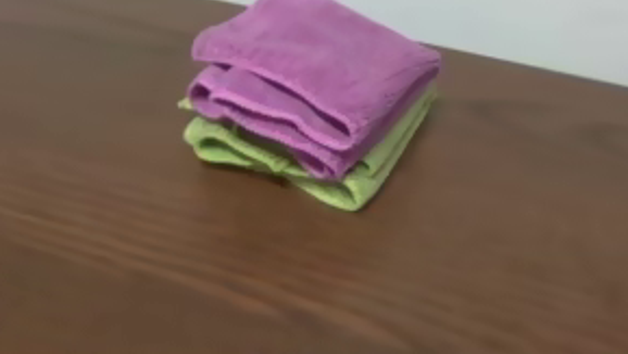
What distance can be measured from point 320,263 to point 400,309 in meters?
0.05

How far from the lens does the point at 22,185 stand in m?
0.41

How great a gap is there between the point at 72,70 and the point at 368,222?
0.26 m

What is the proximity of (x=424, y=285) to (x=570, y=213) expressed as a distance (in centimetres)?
12.3

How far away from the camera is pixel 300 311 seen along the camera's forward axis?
0.34m

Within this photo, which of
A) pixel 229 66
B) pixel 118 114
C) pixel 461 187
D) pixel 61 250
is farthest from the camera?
pixel 118 114

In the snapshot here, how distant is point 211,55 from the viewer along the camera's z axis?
16.06 inches

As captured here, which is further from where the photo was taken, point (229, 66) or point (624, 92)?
point (624, 92)

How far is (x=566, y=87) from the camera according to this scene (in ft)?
1.87

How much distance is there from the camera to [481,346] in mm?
326

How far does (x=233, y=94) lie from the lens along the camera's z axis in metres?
0.38

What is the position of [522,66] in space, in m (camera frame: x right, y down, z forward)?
(0.181, -0.096, 0.595)

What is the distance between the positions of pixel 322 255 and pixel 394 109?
10.4 centimetres

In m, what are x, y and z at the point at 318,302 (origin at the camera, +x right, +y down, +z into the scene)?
(0.003, 0.061, 0.344)

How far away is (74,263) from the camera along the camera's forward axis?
35.8 cm

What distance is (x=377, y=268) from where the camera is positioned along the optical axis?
0.37m

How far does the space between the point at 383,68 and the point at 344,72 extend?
32 millimetres

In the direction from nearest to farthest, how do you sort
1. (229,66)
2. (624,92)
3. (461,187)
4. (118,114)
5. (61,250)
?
(61,250) < (229,66) < (461,187) < (118,114) < (624,92)

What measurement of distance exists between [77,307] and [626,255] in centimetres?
29.3

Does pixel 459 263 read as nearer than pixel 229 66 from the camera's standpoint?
Yes

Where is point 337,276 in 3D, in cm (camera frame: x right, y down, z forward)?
(1.3, 5.1, 36.1)

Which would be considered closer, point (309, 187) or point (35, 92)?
point (309, 187)

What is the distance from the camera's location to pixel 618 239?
401 mm
